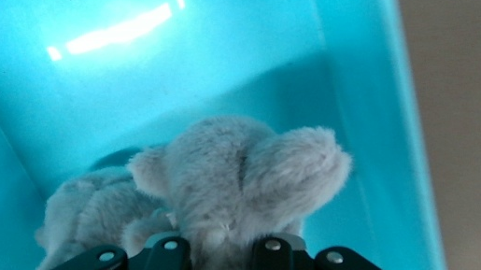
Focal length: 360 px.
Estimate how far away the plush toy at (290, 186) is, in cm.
12.9
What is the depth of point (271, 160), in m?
0.13
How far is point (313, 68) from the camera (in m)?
0.23
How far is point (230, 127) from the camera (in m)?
0.15
